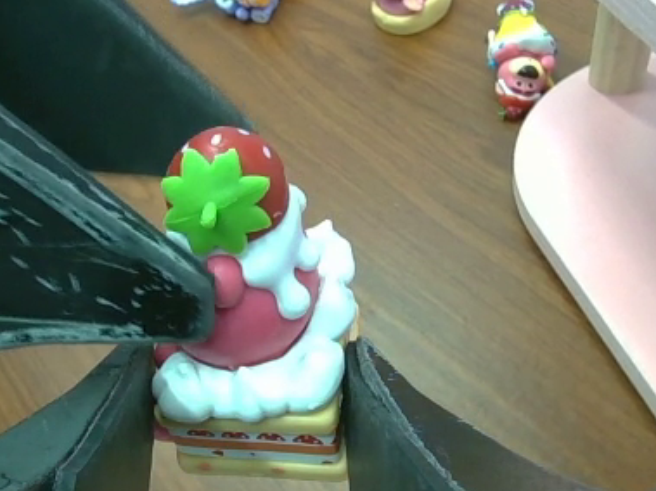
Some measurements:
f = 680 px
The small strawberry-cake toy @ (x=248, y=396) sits 1 in from the gripper's fingertips.
